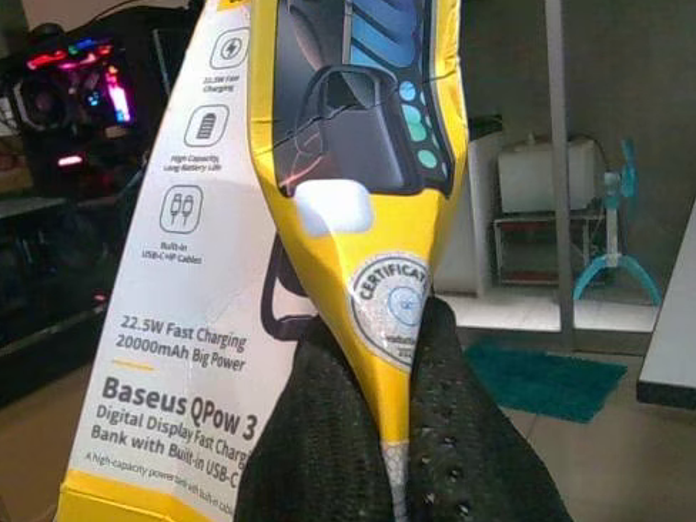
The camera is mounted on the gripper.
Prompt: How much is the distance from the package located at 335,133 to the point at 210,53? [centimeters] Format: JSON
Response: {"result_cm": 7.8}

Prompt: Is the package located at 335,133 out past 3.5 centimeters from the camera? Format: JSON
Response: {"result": true}

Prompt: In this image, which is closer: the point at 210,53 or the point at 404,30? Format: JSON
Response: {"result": "point at 404,30"}

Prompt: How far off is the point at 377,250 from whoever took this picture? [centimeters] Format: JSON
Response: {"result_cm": 7.5}

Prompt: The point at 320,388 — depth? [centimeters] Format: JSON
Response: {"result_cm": 7.2}

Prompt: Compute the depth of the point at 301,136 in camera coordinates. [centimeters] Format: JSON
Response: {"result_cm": 8.7}

